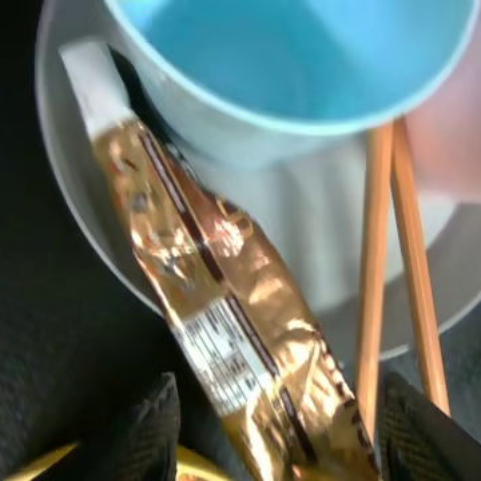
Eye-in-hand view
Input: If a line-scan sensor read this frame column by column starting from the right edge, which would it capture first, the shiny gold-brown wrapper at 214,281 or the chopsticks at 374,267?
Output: the chopsticks
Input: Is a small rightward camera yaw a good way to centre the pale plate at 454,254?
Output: yes
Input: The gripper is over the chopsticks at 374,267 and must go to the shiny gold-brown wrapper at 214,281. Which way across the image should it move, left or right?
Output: left
